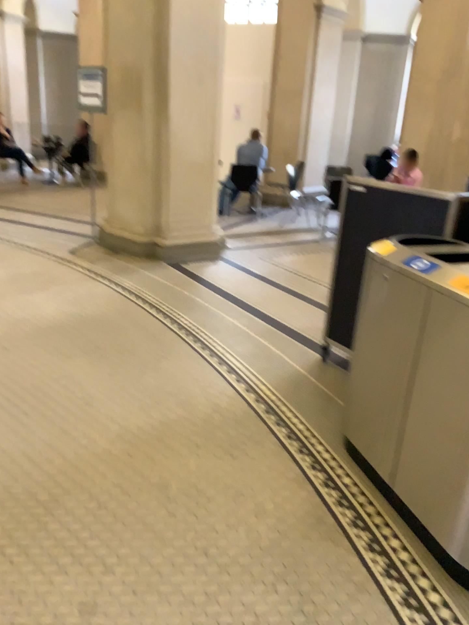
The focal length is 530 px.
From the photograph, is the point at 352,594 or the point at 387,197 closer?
the point at 352,594

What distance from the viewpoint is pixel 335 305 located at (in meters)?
3.31

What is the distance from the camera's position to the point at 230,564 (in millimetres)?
1861

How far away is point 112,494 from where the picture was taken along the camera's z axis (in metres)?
2.18

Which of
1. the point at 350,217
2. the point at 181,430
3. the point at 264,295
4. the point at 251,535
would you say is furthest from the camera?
the point at 264,295

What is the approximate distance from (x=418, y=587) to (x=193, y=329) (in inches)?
94.5

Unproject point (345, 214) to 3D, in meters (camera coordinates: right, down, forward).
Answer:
(0.65, -0.58, 3.11)

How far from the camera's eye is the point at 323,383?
3.22 m

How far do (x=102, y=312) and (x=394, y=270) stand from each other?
2635 mm

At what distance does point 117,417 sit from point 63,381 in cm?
51

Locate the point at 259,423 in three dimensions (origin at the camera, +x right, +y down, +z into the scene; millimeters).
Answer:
(131, 579, 2766)

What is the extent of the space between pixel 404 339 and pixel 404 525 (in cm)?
74

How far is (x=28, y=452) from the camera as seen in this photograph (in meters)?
2.39

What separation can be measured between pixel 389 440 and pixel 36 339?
94.4 inches

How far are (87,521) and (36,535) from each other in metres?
0.19

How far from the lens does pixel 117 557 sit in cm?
187

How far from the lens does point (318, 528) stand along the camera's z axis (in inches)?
81.1

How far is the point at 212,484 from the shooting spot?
2271 millimetres

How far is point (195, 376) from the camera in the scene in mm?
3211

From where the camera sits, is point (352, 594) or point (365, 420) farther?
point (365, 420)

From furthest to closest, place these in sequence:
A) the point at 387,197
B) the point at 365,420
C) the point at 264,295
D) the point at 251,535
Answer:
the point at 264,295, the point at 387,197, the point at 365,420, the point at 251,535

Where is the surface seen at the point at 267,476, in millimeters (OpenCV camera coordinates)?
(144, 730, 2344)

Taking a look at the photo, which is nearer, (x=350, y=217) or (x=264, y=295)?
(x=350, y=217)
